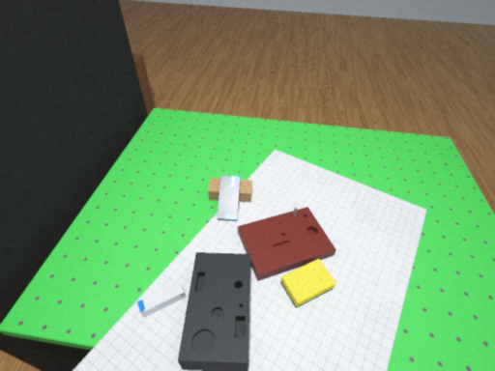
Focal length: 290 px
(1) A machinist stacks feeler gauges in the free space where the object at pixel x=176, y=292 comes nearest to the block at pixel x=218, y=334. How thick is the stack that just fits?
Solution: 0.015 m
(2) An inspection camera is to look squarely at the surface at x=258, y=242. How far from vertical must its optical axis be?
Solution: 0°
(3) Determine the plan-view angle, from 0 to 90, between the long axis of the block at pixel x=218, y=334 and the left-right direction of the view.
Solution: 89°
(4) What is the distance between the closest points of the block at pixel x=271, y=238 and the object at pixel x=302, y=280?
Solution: 0.007 m
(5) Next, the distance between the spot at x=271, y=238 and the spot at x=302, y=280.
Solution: 0.108 m
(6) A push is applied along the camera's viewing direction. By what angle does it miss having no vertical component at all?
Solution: 46°
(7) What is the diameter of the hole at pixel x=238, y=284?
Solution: 0.015 m
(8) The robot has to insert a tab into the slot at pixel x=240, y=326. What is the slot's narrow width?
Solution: 0.016 m
